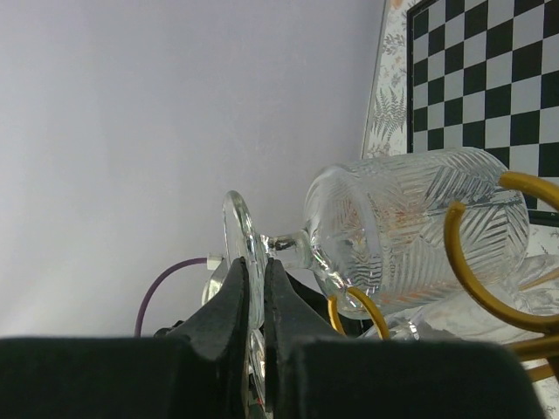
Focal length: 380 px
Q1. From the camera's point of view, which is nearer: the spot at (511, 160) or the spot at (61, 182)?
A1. the spot at (511, 160)

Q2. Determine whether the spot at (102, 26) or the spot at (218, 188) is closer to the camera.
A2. the spot at (102, 26)

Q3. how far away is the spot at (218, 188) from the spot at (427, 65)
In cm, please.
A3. 47.4 cm

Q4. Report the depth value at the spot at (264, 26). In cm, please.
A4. 73.5 cm

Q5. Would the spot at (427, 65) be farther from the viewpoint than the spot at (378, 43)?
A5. no

